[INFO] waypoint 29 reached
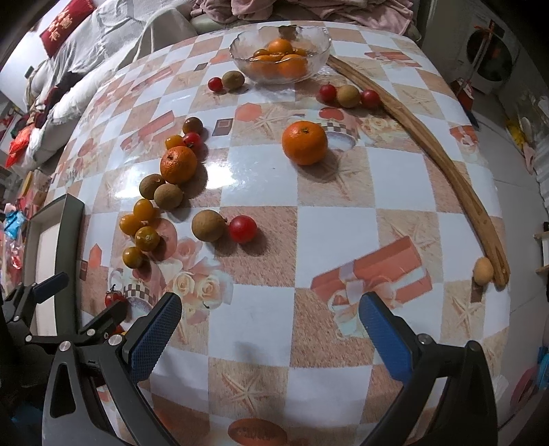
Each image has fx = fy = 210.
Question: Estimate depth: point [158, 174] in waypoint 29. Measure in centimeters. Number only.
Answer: 18.2

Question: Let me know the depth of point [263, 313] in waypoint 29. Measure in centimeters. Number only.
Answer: 15.0

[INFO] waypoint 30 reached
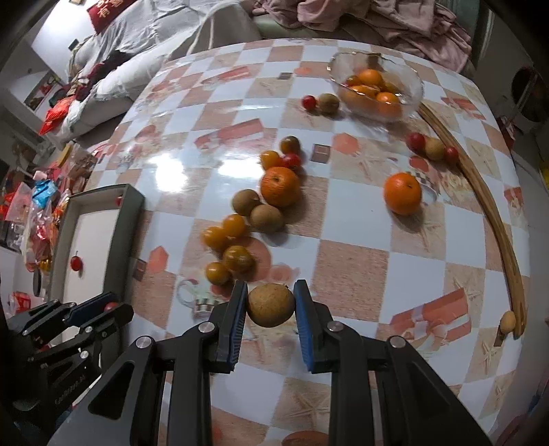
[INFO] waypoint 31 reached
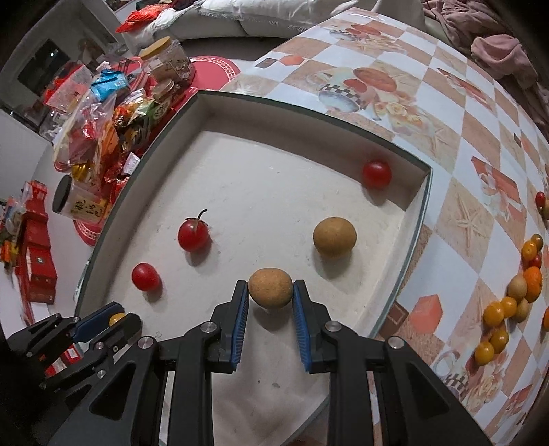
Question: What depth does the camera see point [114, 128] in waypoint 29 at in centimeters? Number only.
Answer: 24.7

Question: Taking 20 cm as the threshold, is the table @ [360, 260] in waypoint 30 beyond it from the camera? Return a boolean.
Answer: false

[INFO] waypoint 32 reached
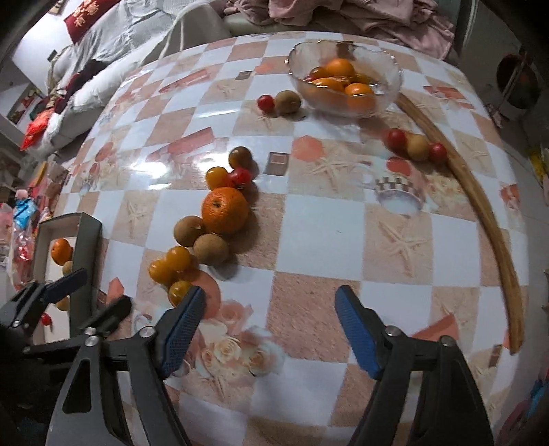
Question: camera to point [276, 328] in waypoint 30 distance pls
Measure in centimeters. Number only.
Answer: 16.9

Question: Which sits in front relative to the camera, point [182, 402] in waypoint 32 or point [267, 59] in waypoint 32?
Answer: point [182, 402] in waypoint 32

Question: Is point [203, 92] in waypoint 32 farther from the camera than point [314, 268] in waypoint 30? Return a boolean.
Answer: true

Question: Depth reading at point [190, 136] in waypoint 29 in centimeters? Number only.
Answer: 18.2

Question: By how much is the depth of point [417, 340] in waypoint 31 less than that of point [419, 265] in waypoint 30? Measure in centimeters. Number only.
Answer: 4.4

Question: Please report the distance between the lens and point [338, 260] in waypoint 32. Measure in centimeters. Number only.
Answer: 15.1

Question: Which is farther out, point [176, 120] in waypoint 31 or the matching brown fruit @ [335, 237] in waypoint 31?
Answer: point [176, 120] in waypoint 31

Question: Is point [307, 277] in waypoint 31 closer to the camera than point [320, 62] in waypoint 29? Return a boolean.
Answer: true

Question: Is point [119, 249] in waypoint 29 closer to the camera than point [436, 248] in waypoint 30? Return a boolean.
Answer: false

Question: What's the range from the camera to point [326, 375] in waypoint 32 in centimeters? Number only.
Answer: 12.7

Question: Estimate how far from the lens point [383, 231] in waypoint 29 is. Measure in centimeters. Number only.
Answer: 15.2

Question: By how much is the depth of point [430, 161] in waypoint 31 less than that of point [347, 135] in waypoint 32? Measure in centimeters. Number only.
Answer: 4.2

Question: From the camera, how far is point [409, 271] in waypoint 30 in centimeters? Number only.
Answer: 15.8

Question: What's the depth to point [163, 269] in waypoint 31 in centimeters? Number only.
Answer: 15.5

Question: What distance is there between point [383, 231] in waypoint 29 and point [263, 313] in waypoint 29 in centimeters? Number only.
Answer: 11.4

